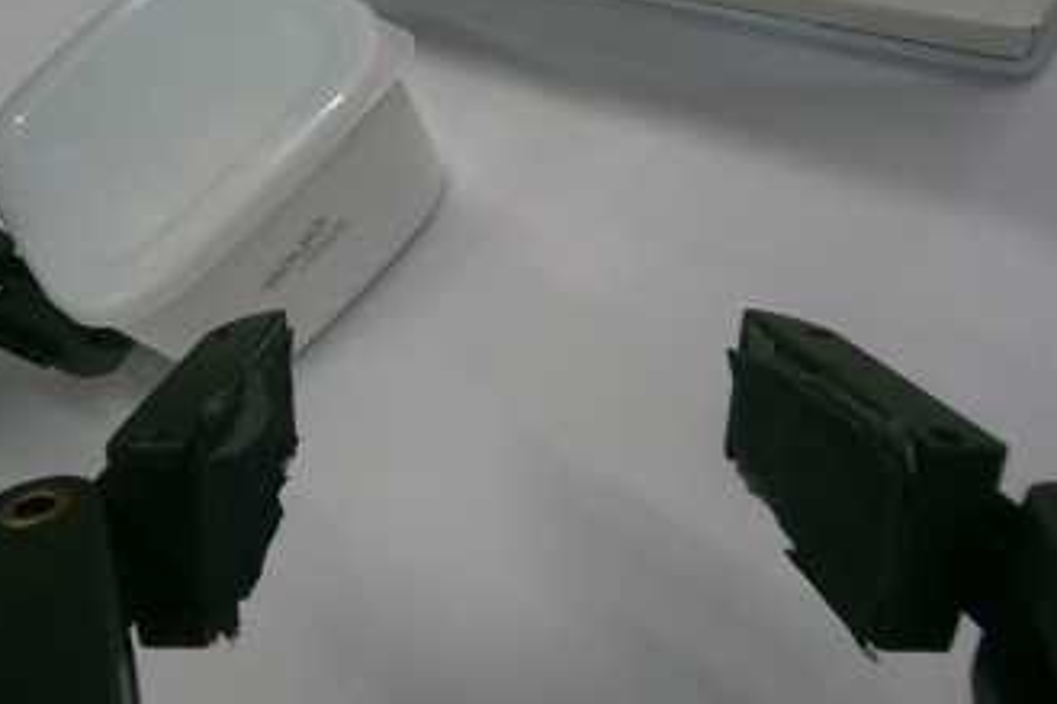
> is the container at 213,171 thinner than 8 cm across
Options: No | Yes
No
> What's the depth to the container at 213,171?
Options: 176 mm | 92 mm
176 mm
